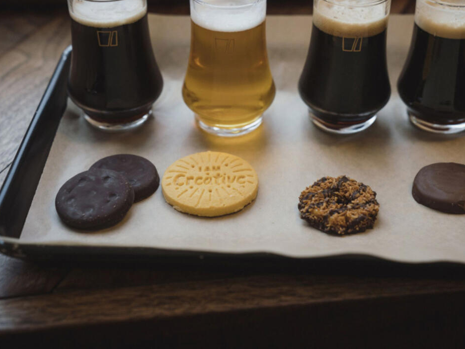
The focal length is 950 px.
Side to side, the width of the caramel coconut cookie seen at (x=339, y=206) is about 5.1 centimeters.
